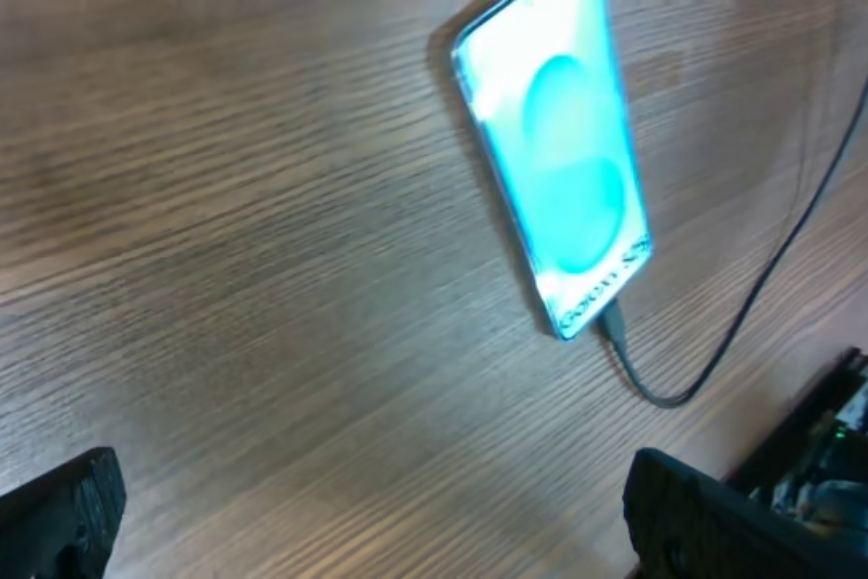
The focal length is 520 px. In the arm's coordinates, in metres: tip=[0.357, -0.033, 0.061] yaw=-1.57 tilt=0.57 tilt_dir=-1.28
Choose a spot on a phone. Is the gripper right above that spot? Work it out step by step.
Phone: pixel (534, 63)
Spot straight below the gripper: (246, 337)
Offset right in the picture ≈ 0.104 m
Offset up in the picture ≈ 0.083 m
Picture right, in the arm's axes = (cos(yaw), sin(yaw)) = (cos(-1.57), sin(-1.57)) = (0.001, -1.000)
Picture up, in the arm's axes = (-sin(yaw), cos(yaw)) = (1.000, 0.001)
Move = offset right * picture right + offset up * picture up = 0.104 * (0.001, -1.000) + 0.083 * (1.000, 0.001) = (0.083, -0.104) m
Target = tip + move = (0.357, -0.033) + (0.083, -0.104) = (0.440, -0.137) m
Length of the move = sqrt(0.083^2 + (-0.104)^2) = 0.133 m
Lined up (within 0.02 m)? 0.133 >= 0.02, so no
